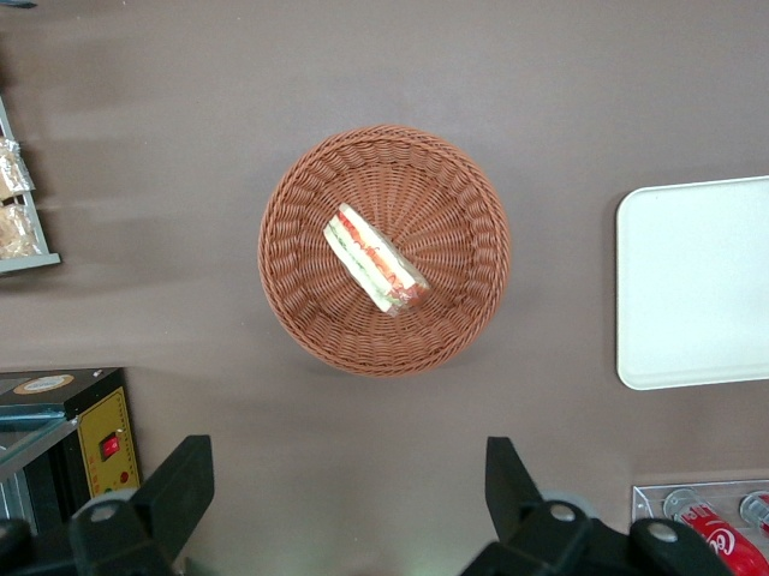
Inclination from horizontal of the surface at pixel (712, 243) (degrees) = 0
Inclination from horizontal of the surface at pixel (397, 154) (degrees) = 59
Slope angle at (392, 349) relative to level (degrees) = 47
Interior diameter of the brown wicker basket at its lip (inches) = 11
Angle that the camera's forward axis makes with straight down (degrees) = 10
